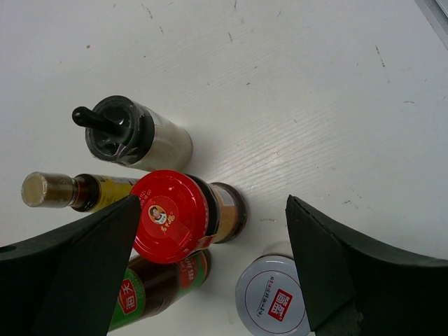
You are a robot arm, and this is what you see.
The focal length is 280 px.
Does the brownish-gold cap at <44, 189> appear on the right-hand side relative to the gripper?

No

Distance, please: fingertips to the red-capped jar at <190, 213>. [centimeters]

4.0 centimeters

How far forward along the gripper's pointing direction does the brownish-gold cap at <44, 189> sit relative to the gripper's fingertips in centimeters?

3.8 centimeters

